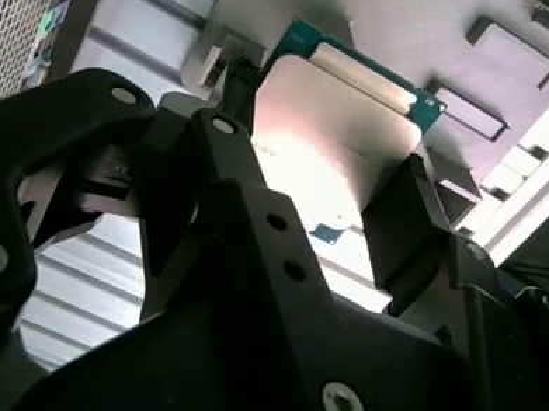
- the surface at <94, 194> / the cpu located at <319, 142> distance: 6.2 cm
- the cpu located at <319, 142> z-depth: 14.6 cm
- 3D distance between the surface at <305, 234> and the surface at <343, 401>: 3.0 cm
